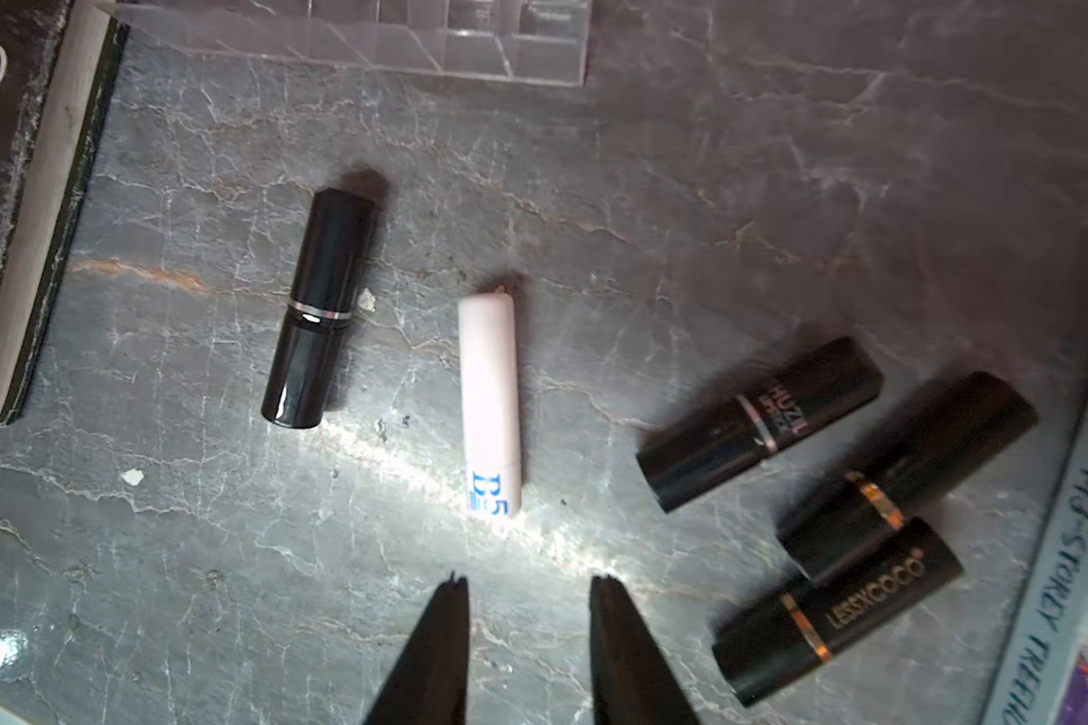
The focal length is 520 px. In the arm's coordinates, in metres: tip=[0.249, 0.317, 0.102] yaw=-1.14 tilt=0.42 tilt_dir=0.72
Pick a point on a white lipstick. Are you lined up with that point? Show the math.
White lipstick: at (488, 407)
Where the gripper would land: (556, 450)
Error right in the image ≈ -0.021 m
Error up in the image ≈ 0.017 m
Image right, in the arm's axes = (cos(yaw), sin(yaw)) = (cos(-1.14), sin(-1.14)) = (0.418, -0.909)
Image up, in the arm's axes = (-sin(yaw), cos(yaw)) = (0.909, 0.418)
Move = error right × image right + error up × image up = -0.021 × (0.418, -0.909) + 0.017 × (0.909, 0.418) = (0.007, 0.026) m
Goal = tip + move = (0.249, 0.317) + (0.007, 0.026) = (0.256, 0.343) m
Distance to move = √(0.007² + 0.026²) = 0.027 m
Lined up (within 0.02 m)? 0.027 ≥ 0.02, so no
